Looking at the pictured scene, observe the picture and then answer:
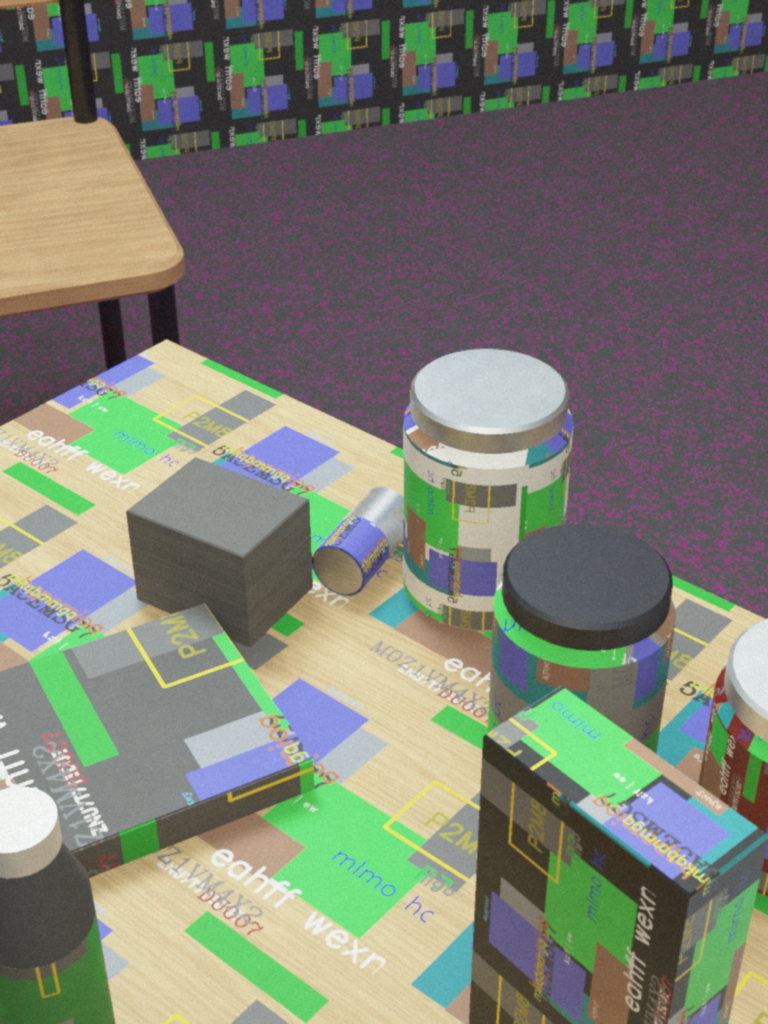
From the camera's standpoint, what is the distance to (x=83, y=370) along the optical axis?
7.289ft

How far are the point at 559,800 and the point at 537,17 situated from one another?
2684mm

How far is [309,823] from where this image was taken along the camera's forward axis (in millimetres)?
696

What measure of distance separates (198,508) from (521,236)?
6.132ft

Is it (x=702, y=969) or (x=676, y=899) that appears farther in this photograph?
(x=702, y=969)

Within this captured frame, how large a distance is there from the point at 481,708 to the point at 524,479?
11.6cm

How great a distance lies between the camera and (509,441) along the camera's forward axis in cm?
73.1

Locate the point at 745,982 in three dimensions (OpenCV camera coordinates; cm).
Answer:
(14.9, 19.4, 62.6)

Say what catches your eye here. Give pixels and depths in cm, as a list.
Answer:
- box [222, 548]: 76.4 cm
- battery [360, 542]: 81.6 cm

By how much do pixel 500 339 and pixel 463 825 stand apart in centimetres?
165.1

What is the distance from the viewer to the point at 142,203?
160.5cm

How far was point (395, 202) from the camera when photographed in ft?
8.79

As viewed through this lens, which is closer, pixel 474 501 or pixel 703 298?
pixel 474 501

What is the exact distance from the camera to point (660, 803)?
48.3 centimetres

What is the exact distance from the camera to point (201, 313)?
2359 mm

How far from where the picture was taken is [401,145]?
288.5 centimetres

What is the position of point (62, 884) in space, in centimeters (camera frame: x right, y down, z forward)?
(-11.3, 13.1, 53.3)
